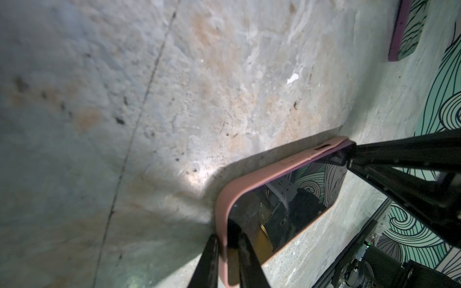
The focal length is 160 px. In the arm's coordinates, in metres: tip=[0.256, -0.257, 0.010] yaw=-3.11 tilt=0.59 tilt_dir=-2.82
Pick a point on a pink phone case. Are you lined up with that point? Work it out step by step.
Pink phone case: at (244, 184)
Going straight down, the gripper lands at: (225, 241)
Error right in the image ≈ 0.010 m
Error up in the image ≈ 0.033 m
Image right, in the arm's axes = (cos(yaw), sin(yaw)) = (cos(-3.11), sin(-3.11)) = (-1.000, -0.032)
Image up, in the arm's axes = (-sin(yaw), cos(yaw)) = (0.032, -1.000)
Move = error right × image right + error up × image up = 0.010 × (-1.000, -0.032) + 0.033 × (0.032, -1.000) = (-0.009, -0.033) m
New position = tip + move = (0.256, -0.257) + (-0.009, -0.033) = (0.247, -0.290) m
Length of the move = √((-0.009)² + (-0.033)²) = 0.034 m
Lined up (within 0.02 m)? 0.034 ≥ 0.02, so no
